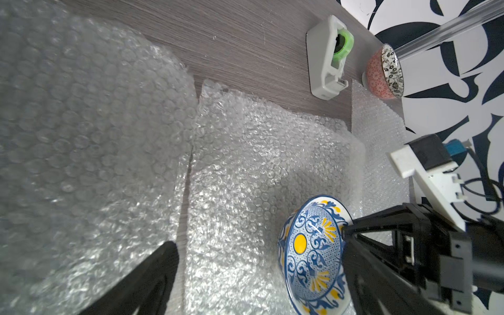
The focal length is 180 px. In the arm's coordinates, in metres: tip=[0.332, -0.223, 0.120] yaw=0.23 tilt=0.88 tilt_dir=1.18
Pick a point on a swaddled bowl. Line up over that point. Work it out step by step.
Swaddled bowl: at (310, 242)
Spot straight below the gripper: (198, 225)
Offset right in the picture ≈ 0.134 m
Offset up in the picture ≈ -0.028 m
Picture right, in the arm's axes = (cos(yaw), sin(yaw)) = (cos(0.23), sin(0.23)) = (0.974, 0.228)
Picture up, in the arm's axes = (-sin(yaw), cos(yaw)) = (-0.228, 0.974)
Move = offset right * picture right + offset up * picture up = 0.134 * (0.974, 0.228) + (-0.028) * (-0.228, 0.974) = (0.137, 0.003) m
Goal = tip + move = (0.332, -0.223) + (0.137, 0.003) = (0.469, -0.220) m
Length of the move = sqrt(0.137^2 + 0.003^2) = 0.137 m
Lined up before moving (within 0.02 m)? 0.137 >= 0.02, so no
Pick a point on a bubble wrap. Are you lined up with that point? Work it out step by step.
Bubble wrap: at (98, 94)
Spot straight below the gripper: (198, 225)
Offset right in the picture ≈ -0.088 m
Offset up in the picture ≈ 0.103 m
Picture right, in the arm's axes = (cos(yaw), sin(yaw)) = (cos(0.23), sin(0.23)) = (0.974, 0.228)
Picture up, in the arm's axes = (-sin(yaw), cos(yaw)) = (-0.228, 0.974)
Move = offset right * picture right + offset up * picture up = -0.088 * (0.974, 0.228) + 0.103 * (-0.228, 0.974) = (-0.109, 0.080) m
Goal = tip + move = (0.332, -0.223) + (-0.109, 0.080) = (0.223, -0.143) m
Length of the move = sqrt((-0.109)^2 + 0.080^2) = 0.135 m
Lined up (within 0.02 m)? 0.135 >= 0.02, so no
